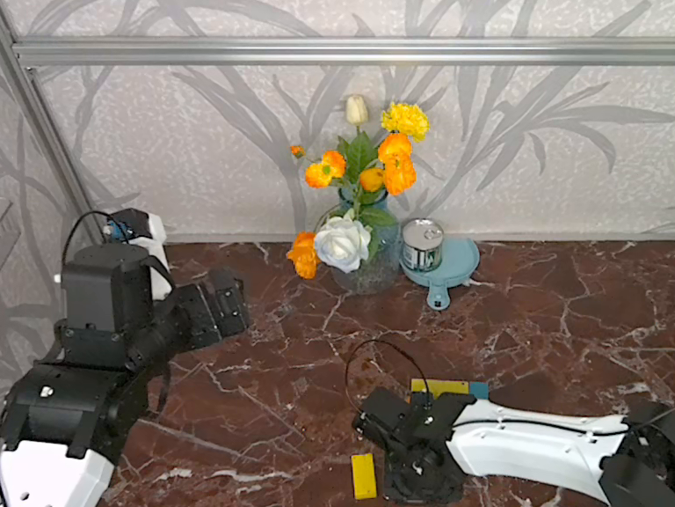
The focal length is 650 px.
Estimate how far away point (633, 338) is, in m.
1.09
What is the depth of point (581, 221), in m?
1.26
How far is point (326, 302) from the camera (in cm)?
114.1
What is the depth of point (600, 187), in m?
1.19
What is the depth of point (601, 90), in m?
1.04
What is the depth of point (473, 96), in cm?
104.9
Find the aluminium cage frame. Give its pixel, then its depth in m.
(39, 53), 0.951 m
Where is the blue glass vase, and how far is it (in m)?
(361, 207), 1.016 m
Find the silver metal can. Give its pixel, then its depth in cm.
(422, 235), 116.3 cm
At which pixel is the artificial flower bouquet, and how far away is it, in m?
(378, 158), 0.786 m
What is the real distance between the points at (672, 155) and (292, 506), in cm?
87.0
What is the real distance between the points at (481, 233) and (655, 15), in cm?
48.0
